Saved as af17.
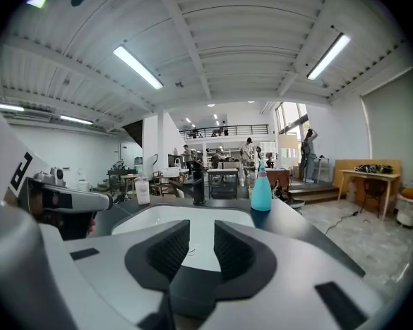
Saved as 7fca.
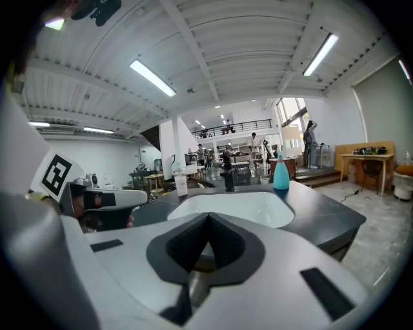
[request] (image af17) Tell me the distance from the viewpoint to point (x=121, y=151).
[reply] 4.5 m
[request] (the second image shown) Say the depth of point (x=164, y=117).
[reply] 3.2 m
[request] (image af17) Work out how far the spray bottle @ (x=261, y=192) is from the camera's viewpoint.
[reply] 0.4 m
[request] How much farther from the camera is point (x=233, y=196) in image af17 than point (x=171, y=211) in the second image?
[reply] 2.4 m
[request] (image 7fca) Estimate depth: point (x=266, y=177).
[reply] 2.6 m
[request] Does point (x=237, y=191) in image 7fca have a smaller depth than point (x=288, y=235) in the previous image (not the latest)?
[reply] no
